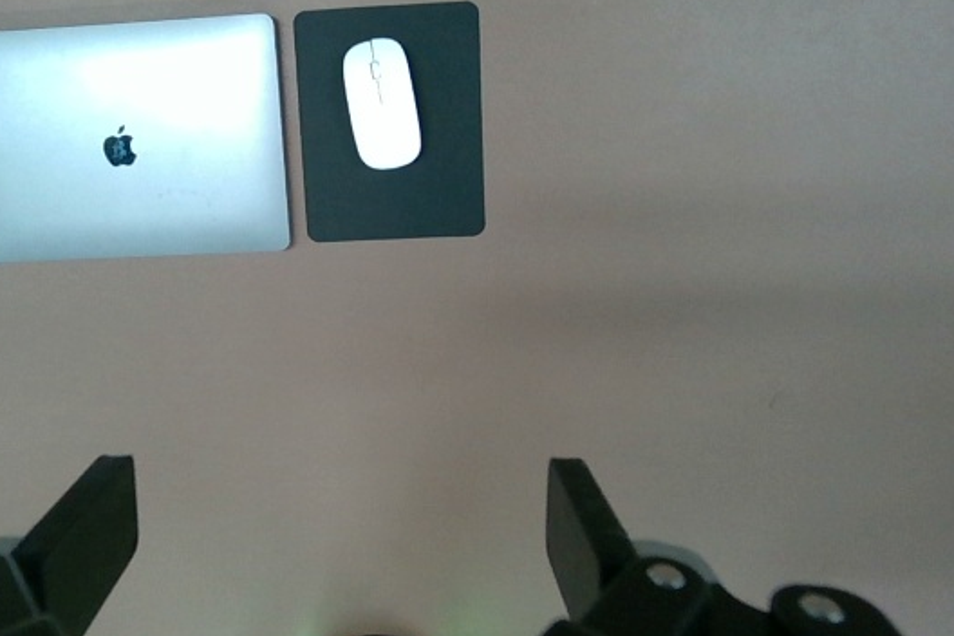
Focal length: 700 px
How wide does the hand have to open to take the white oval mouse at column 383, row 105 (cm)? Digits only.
5.8
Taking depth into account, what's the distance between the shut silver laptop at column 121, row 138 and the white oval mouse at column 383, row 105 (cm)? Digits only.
24.1
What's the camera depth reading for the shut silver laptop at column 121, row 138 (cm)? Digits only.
63.5
